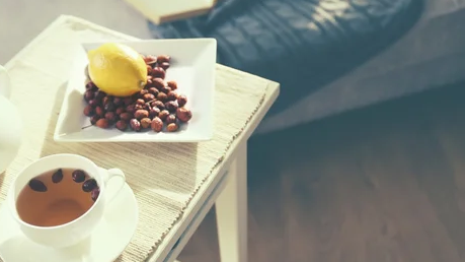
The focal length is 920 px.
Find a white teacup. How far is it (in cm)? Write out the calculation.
Position in the image: (82, 221)
Endpoints: (16, 220), (124, 174)
Apparent size = √((124 − 16)² + (220 − 174)²) = 117 px
Physical size ≈ 11.3 cm
Depth = focal length × physical size ÷ apparent size = 920 × 11.3 ÷ 117 = 88.9 cm
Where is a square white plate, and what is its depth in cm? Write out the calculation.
Position in the image: (179, 71)
Endpoints: (58, 120), (214, 75)
Apparent size = √((214 − 58)² + (120 − 75)²) = 162 px
Physical size ≈ 18.6 cm
Depth = focal length × physical size ÷ apparent size = 920 × 18.6 ÷ 162 = 105.6 cm
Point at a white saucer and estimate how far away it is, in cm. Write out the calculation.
Position in the image: (72, 255)
Endpoints: (2, 259), (135, 230)
Apparent size = √((135 − 2)² + (259 − 230)²) = 136 px
Physical size ≈ 13.4 cm
Depth = focal length × physical size ÷ apparent size = 920 × 13.4 ÷ 136 = 90.6 cm
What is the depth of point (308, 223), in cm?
149.1
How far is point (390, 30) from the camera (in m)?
1.45
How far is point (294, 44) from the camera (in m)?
1.43
